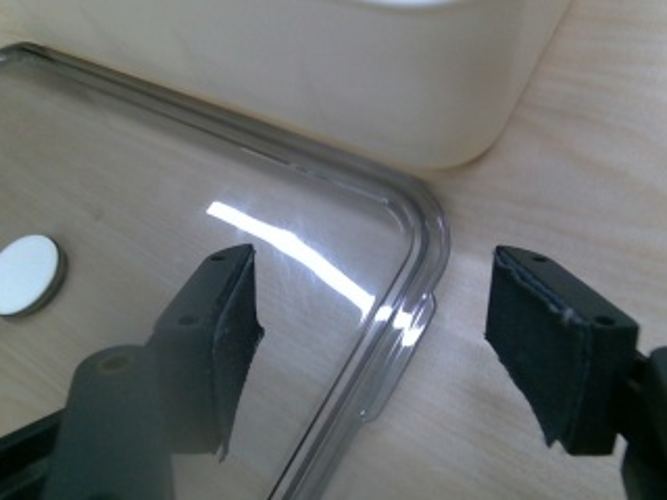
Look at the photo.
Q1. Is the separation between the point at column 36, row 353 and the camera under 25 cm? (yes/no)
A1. yes

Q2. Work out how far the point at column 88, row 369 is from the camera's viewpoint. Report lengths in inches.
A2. 2.6

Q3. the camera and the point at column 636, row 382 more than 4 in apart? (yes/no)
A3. no

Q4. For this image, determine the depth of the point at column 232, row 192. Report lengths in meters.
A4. 0.185

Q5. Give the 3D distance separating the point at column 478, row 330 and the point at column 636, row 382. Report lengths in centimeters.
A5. 7.4

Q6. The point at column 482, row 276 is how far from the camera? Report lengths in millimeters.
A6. 149

